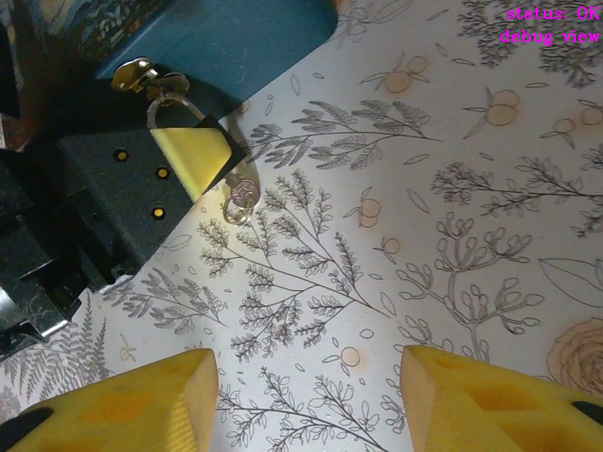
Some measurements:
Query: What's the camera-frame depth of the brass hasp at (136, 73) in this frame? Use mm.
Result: 156 mm.
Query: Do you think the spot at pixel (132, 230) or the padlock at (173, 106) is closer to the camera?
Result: The spot at pixel (132, 230).
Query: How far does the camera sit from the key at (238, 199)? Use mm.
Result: 209 mm.
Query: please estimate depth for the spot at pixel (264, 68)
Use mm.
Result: 190 mm.
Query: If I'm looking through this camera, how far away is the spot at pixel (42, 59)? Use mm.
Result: 156 mm.
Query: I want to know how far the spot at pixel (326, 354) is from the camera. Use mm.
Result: 176 mm.
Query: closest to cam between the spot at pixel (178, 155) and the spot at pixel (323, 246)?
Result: The spot at pixel (178, 155).
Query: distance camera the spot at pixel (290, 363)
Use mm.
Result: 185 mm.
